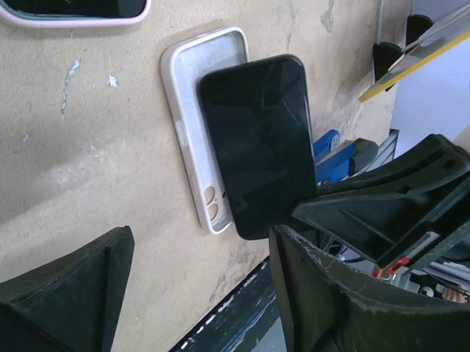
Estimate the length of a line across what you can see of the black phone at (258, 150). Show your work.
True size ~ 6.9 cm
Edges: (217, 160), (310, 139)
Size in pixels = sqrt((310 - 217)**2 + (160 - 139)**2) = 95 px
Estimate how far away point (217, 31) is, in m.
0.213
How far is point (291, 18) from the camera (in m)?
0.286
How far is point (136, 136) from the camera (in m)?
0.192
